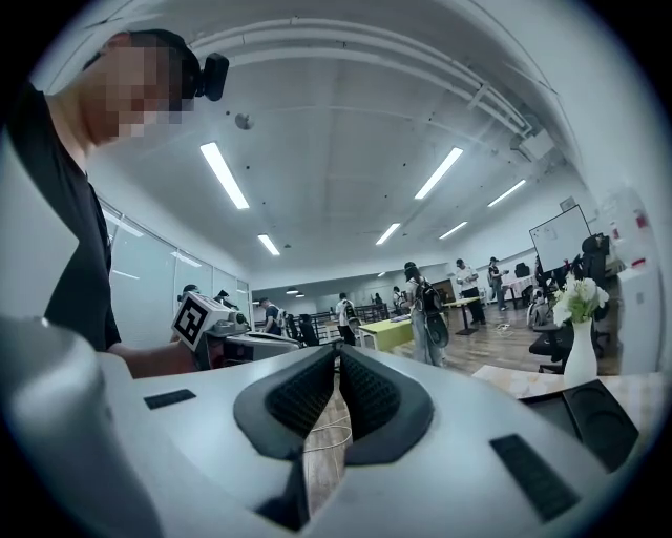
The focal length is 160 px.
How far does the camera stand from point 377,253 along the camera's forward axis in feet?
18.379

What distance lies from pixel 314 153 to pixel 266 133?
895 mm

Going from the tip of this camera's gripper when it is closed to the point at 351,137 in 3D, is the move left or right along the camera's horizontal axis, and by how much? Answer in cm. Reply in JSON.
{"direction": "right", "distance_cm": 26.6}

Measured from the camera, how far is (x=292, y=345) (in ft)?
0.638

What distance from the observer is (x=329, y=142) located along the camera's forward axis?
7.504ft

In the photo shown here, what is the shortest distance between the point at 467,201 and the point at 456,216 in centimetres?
91.5

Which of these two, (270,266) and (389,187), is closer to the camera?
(389,187)

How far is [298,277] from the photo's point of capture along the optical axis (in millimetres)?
5293

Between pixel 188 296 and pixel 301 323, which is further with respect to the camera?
pixel 301 323

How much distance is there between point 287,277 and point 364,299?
9.179 feet

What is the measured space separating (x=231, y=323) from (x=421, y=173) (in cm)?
416.8

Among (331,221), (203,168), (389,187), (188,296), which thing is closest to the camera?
(188,296)

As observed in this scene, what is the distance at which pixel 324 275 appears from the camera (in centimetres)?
536.5

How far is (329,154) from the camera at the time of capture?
253.5 cm

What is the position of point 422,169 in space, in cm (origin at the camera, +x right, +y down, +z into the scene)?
(190.8, -217.2, 291.2)

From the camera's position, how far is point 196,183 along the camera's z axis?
225.3 centimetres

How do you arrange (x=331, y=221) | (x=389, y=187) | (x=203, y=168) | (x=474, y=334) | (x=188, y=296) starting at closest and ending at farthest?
(x=188, y=296) → (x=203, y=168) → (x=474, y=334) → (x=389, y=187) → (x=331, y=221)

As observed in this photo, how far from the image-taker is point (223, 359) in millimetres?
175

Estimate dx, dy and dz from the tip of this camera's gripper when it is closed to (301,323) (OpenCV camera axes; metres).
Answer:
(-0.527, 0.807, 2.283)

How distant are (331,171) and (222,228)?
317.3cm

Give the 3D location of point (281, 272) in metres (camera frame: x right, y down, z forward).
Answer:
(-1.848, 0.149, 5.275)

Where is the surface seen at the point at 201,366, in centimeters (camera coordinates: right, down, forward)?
(-17.8, 12.9, 15.2)

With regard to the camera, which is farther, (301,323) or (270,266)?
(270,266)

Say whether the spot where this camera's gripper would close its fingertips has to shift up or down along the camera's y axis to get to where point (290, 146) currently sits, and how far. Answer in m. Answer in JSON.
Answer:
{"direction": "up", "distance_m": 2.115}

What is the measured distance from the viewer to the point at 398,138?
7.343ft

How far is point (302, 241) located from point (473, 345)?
5.271 metres

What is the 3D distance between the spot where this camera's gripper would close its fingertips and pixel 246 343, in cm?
14.1
